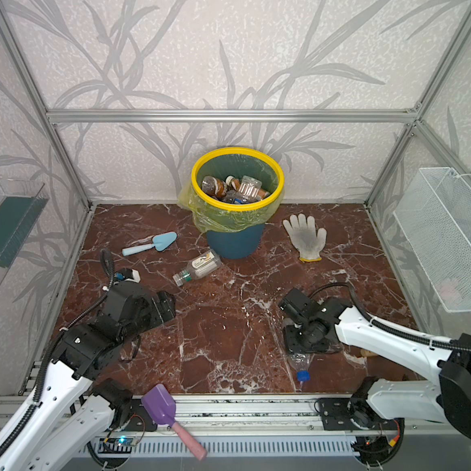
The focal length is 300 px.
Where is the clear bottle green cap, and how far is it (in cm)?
(198, 266), 98.4 cm
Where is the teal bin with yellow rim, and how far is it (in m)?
(236, 245), 1.105 m
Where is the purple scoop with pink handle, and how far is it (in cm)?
(157, 401), 75.8 cm
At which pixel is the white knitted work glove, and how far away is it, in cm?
(310, 240), 110.5 cm
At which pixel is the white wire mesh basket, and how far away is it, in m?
(465, 271), 0.785 m
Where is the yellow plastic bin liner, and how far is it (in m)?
(208, 217), 0.880 m
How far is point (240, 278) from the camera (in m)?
1.018
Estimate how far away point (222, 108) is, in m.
0.976
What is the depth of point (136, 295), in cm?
54.0
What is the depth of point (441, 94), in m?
0.895
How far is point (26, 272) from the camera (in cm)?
90.6
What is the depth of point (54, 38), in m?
0.811
